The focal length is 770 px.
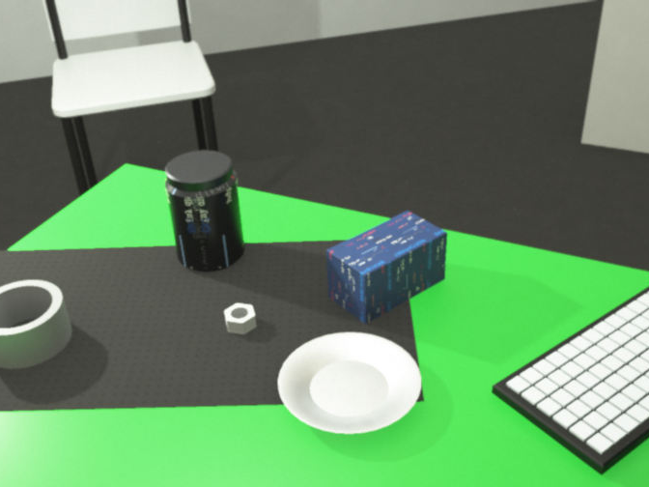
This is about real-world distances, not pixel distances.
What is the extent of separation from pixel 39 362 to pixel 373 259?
382 mm

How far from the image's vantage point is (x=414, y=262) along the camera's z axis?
0.878 m

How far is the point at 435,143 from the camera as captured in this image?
277.3 cm

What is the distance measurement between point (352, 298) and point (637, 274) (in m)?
0.348

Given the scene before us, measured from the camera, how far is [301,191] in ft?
8.285

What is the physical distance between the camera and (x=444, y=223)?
7.645ft

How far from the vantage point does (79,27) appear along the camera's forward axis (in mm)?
2308

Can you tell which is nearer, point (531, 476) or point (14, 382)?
point (531, 476)

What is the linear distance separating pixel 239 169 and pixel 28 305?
1.812m

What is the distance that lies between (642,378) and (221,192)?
496mm

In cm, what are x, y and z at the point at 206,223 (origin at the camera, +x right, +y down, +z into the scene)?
(-14.1, -2.4, 91.9)

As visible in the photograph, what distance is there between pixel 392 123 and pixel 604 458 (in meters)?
2.335

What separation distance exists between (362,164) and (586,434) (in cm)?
201.2

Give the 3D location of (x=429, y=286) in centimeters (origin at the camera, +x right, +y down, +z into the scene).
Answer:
(12.4, 5.1, 91.7)

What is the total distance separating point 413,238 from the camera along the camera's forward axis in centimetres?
88.6

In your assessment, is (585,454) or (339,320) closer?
(585,454)

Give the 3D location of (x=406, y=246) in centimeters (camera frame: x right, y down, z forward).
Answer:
(9.2, 0.4, 87.2)

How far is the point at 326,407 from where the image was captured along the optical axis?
760 mm

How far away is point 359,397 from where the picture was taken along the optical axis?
2.524ft

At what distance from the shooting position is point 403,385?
772 millimetres
